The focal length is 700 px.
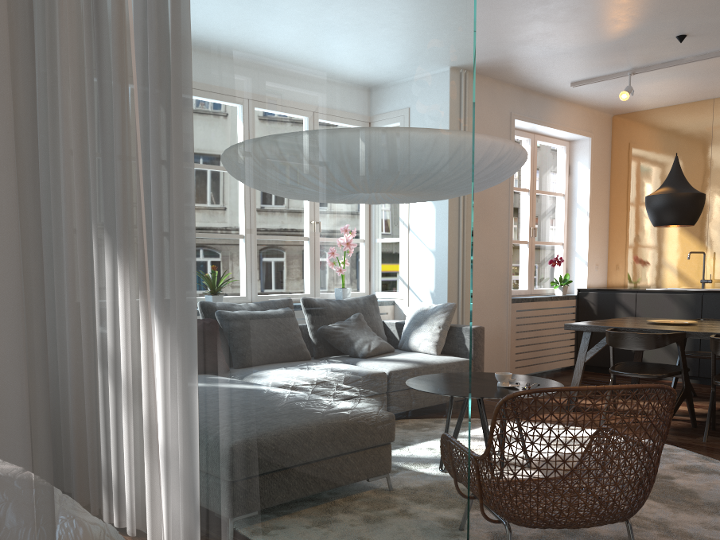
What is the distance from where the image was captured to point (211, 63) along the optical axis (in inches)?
95.5

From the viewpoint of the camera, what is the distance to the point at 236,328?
2.34 meters

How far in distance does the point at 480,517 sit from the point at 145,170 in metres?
1.99

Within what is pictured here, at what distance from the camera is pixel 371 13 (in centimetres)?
188

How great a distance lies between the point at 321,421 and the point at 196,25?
143 centimetres

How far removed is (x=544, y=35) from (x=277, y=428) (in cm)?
417

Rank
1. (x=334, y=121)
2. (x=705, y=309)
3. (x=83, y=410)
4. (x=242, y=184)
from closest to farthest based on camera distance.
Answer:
(x=83, y=410) < (x=334, y=121) < (x=242, y=184) < (x=705, y=309)

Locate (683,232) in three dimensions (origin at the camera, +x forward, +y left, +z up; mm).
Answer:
(7501, -3375, 380)

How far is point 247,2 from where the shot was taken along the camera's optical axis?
227cm

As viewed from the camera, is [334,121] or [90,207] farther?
[334,121]

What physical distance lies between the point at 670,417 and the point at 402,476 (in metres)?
1.18

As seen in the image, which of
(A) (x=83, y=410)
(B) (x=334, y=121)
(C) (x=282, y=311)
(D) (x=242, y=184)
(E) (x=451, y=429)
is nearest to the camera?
(A) (x=83, y=410)

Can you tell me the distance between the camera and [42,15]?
3.37ft

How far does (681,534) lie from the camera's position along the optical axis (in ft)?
9.34

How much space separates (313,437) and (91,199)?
4.04 feet

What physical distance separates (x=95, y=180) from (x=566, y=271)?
7420 millimetres

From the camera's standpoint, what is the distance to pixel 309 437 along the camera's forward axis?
2068 millimetres

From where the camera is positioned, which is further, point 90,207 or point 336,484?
point 336,484

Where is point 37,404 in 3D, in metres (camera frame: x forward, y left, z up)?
(0.93, 0.44, -0.18)

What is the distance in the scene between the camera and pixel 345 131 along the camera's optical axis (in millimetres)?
1951

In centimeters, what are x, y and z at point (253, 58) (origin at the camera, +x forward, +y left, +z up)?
(225, 33, 65)

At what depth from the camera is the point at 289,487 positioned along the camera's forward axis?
2.14 metres
